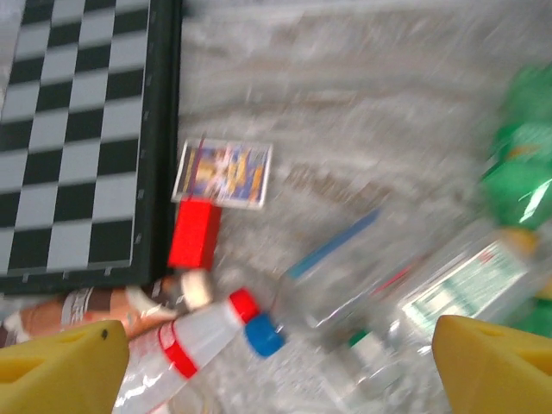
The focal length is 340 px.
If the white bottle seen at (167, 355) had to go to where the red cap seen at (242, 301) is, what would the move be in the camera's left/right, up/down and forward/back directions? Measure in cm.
right 5.4; up 3.5; forward 2.0
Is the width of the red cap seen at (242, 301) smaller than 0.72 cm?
no
